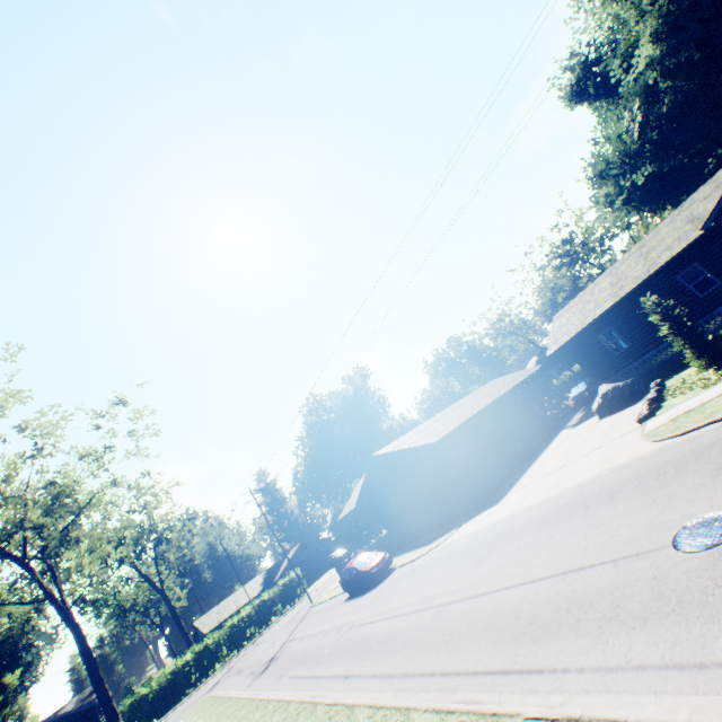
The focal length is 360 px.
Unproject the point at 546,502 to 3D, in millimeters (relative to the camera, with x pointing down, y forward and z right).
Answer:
(5273, 13445, 6912)

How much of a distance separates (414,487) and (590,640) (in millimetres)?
22238

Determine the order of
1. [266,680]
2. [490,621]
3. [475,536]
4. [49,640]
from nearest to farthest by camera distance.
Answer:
1. [490,621]
2. [475,536]
3. [266,680]
4. [49,640]

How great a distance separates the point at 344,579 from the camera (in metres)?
23.9

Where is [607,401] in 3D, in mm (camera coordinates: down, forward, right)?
(2125, 19156, 13080)

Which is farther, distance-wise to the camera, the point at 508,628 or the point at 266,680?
the point at 266,680

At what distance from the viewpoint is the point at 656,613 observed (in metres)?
5.46

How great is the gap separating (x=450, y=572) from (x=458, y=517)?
8232mm

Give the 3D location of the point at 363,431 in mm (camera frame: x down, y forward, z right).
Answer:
(14404, 73750, 576)

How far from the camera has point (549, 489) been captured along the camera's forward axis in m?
14.6

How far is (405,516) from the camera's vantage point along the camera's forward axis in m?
29.1

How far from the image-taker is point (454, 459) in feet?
84.5

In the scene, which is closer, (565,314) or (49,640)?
(565,314)

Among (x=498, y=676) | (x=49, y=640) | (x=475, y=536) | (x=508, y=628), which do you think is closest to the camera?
(x=498, y=676)

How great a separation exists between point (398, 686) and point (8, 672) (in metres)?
77.1

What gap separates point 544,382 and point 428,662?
34706mm

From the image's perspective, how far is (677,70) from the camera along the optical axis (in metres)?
27.9

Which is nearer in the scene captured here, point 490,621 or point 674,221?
point 490,621

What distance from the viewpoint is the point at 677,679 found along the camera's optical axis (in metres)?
4.36

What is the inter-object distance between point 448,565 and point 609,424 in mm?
10385

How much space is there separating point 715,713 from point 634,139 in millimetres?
41229

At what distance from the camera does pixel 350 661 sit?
41.4 ft

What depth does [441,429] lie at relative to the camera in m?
27.2
